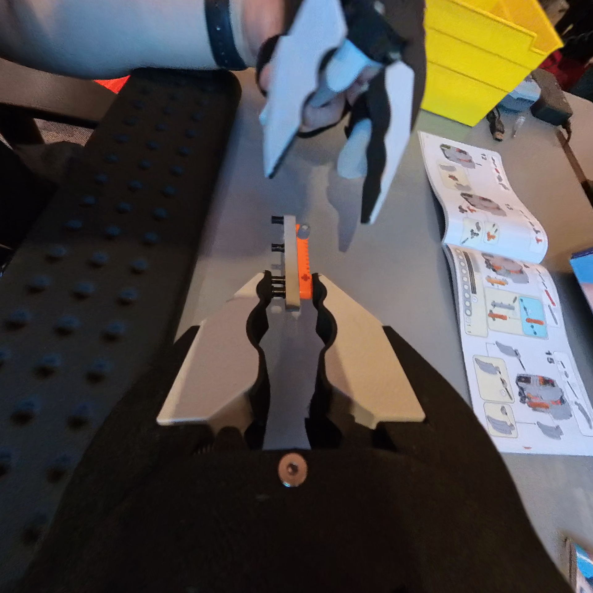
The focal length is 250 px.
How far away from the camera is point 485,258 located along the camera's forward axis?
255 mm

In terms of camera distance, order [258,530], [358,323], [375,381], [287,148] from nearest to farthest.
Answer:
[258,530] < [375,381] < [358,323] < [287,148]

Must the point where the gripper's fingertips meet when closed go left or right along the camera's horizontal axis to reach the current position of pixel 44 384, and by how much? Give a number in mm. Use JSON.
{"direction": "left", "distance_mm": 127}

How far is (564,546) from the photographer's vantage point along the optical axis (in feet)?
0.57

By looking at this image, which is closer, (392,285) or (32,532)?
(32,532)

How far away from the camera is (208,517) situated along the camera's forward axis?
44mm

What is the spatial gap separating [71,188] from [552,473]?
41.1cm

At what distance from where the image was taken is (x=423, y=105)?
35.0 cm

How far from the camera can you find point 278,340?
184 millimetres

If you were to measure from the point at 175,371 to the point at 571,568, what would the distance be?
0.935 ft

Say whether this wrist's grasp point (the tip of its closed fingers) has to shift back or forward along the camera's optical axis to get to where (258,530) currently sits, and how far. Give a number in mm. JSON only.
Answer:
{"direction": "back", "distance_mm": 111}

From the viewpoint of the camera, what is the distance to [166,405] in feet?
0.22

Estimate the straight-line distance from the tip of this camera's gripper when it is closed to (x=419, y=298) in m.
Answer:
0.14

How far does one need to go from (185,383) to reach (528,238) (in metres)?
0.36

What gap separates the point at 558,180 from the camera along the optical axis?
0.37m

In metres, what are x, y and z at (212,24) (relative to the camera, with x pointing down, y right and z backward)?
(-0.215, -0.067, -0.197)

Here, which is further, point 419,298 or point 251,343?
point 419,298

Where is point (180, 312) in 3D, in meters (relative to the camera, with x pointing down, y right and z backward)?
(0.011, -0.081, -0.175)

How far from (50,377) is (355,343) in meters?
0.16

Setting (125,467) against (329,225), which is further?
(329,225)

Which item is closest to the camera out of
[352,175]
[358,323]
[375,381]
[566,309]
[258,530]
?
[258,530]

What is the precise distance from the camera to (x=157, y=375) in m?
0.07

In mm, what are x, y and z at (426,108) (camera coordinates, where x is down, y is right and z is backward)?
(-266, 185, -352)

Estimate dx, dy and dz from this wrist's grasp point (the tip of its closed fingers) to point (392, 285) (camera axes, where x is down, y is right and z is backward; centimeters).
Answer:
(0.3, 8.9, -7.4)

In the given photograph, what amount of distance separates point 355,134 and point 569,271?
12.14 inches

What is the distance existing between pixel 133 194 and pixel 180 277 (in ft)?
0.24

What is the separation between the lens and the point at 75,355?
0.14 metres
